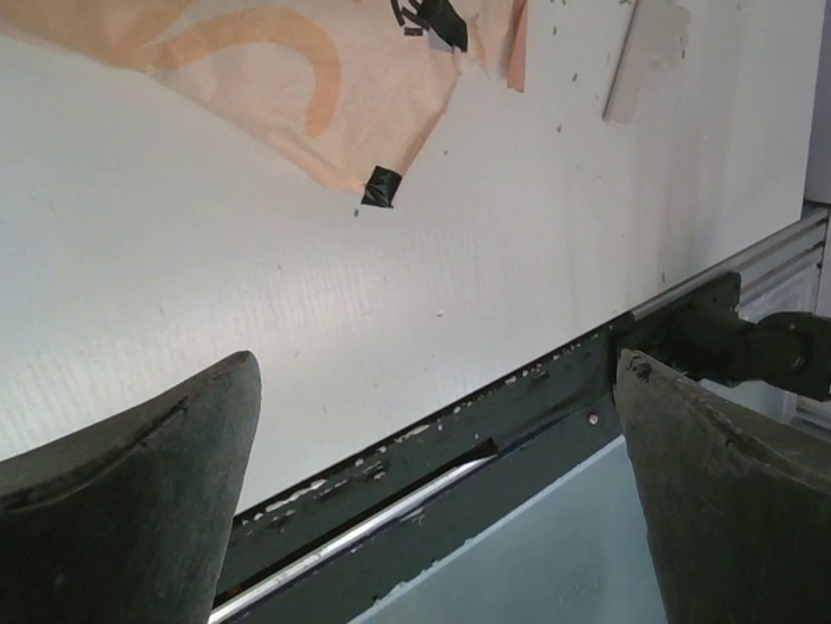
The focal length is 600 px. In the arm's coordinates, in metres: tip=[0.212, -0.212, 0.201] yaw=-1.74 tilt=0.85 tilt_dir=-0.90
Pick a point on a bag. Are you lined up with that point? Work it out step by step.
Bag: pixel (293, 35)
Going straight down, the gripper lands at: (204, 239)
Gap right in the picture ≈ 0.027 m
Gap up in the picture ≈ 0.090 m
Picture right, in the arm's axes = (cos(yaw), sin(yaw)) = (cos(-1.74), sin(-1.74)) = (-0.168, -0.986)
Picture up, in the arm's axes = (-sin(yaw), cos(yaw)) = (0.986, -0.168)
Move = gap right · picture right + gap up · picture up = 0.027 · (-0.168, -0.986) + 0.090 · (0.986, -0.168) = (0.084, -0.042) m
Goal = tip + move = (0.212, -0.212) + (0.084, -0.042) = (0.296, -0.254) m
Distance to move = √(0.084² + (-0.042)²) = 0.094 m
Lined up (within 0.02 m)? 0.094 ≥ 0.02, so no
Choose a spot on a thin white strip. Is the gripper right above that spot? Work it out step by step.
Thin white strip: pixel (454, 476)
Going straight down, the gripper lands at: (204, 239)
Gap right in the picture ≈ 0.160 m
Gap up in the picture ≈ -0.199 m
Picture right, in the arm's axes = (cos(yaw), sin(yaw)) = (cos(-1.74), sin(-1.74)) = (-0.168, -0.986)
Picture up, in the arm's axes = (-sin(yaw), cos(yaw)) = (0.986, -0.168)
Move = gap right · picture right + gap up · picture up = 0.160 · (-0.168, -0.986) + (-0.199) · (0.986, -0.168) = (-0.223, -0.124) m
Goal = tip + move = (0.212, -0.212) + (-0.223, -0.124) = (-0.011, -0.336) m
Distance to move = √((-0.223)² + (-0.124)²) = 0.255 m
Lined up (within 0.02 m)? 0.255 ≥ 0.02, so no
